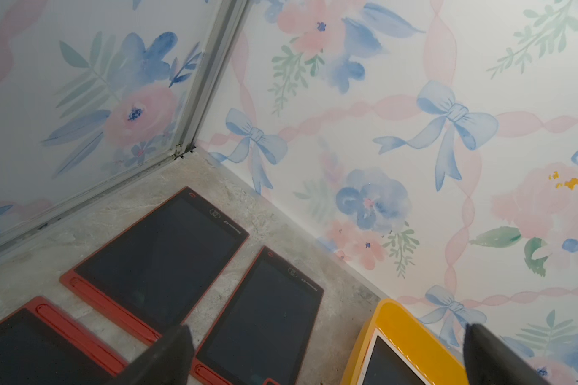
end effector advance needed to reach the writing tablet near (24, 373): 9.8 cm
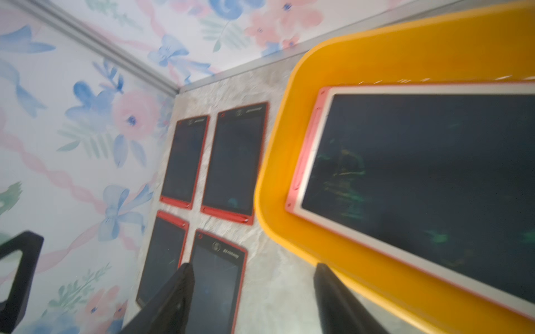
end effector advance needed to reach the tablet near (415, 174): 11.9 cm
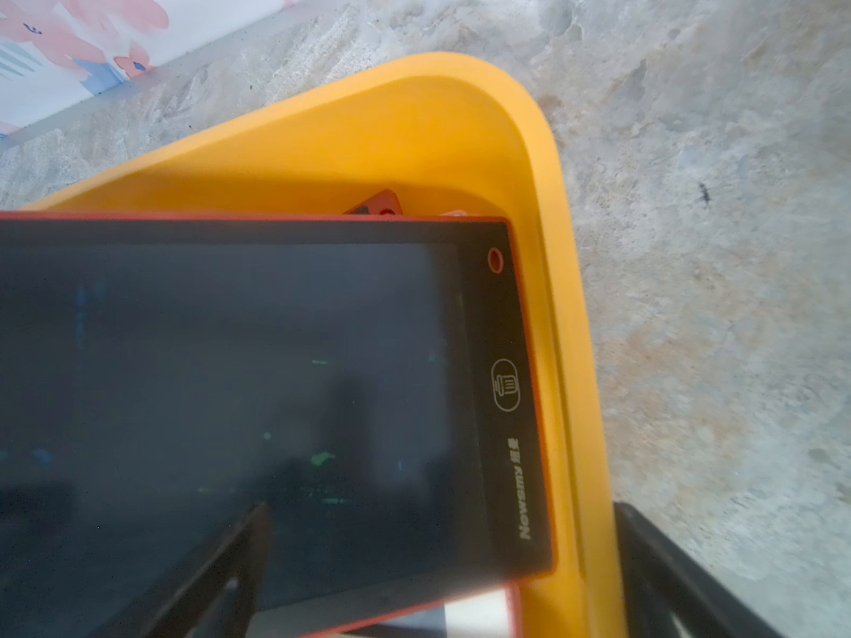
end effector advance needed to reach the tablet near (195, 366): 3.7 cm
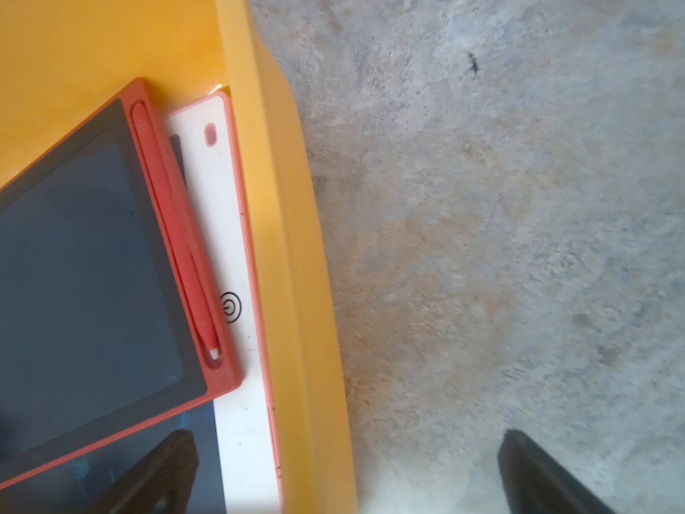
end effector advance needed to reach the red-framed tablet near (67, 322): 6.7 cm
